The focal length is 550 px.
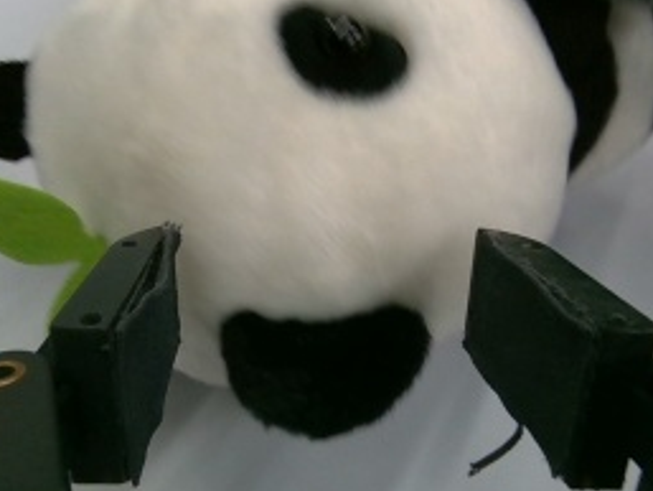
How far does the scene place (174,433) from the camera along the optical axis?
150mm

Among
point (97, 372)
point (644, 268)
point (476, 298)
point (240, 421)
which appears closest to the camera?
point (97, 372)

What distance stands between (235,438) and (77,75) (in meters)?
0.10

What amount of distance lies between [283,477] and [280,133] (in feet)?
0.32

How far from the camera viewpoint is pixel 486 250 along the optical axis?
95mm

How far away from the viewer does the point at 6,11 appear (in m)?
0.23

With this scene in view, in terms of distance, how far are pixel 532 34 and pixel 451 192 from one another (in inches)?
1.65

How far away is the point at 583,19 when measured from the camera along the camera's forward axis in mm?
150

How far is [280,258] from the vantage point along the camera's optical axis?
110 mm

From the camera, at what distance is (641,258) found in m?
0.26

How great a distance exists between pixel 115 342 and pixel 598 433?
0.06m

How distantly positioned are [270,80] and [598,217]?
0.21 meters

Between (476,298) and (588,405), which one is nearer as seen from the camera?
(588,405)

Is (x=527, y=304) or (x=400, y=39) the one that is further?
(x=400, y=39)

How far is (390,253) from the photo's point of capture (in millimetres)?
115

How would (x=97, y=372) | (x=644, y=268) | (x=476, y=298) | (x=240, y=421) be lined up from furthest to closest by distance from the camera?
(x=644, y=268) > (x=240, y=421) > (x=476, y=298) > (x=97, y=372)

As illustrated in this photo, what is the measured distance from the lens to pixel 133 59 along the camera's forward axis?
110 millimetres

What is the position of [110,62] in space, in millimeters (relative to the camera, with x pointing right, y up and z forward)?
(-46, 39, 112)

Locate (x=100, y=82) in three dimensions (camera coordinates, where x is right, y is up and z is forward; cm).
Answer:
(-4.8, 3.5, 11.3)

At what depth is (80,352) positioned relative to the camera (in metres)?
0.06

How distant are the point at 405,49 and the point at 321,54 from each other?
18 mm

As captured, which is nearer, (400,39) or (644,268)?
(400,39)

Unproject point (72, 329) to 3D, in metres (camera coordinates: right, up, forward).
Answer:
(-0.030, -0.010, 0.063)
